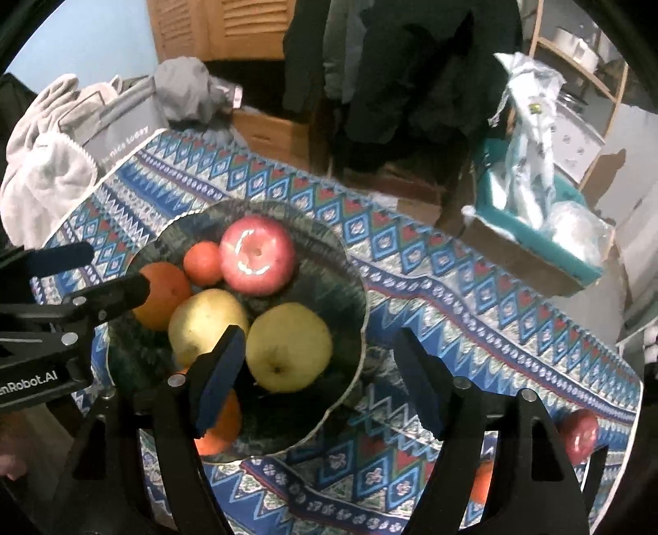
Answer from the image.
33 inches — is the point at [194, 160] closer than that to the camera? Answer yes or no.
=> yes
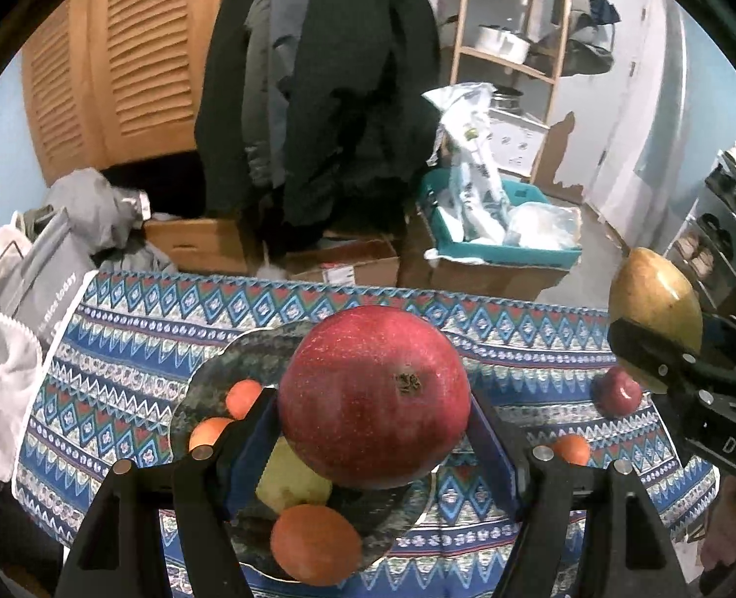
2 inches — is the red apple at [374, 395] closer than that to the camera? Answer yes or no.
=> no
